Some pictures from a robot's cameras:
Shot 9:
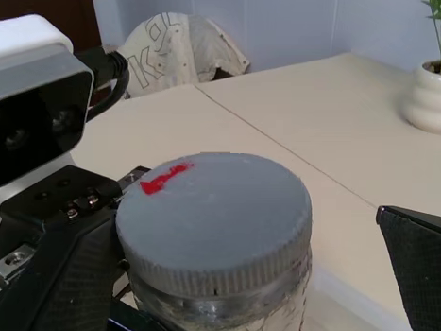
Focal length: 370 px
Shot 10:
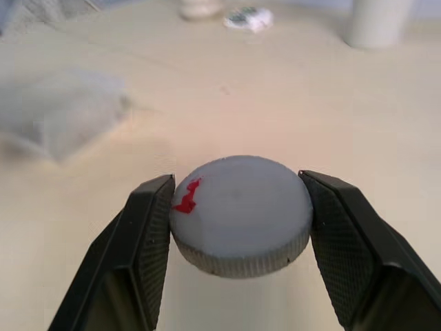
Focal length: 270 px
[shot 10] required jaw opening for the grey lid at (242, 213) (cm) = 4.4
